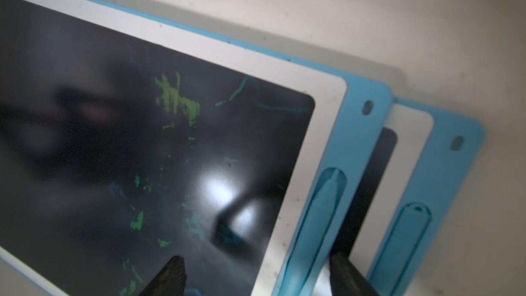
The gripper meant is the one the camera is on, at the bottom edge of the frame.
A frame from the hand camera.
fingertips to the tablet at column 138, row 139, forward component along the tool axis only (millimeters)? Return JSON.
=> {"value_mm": 39}
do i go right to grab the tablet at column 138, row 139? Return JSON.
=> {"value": false}
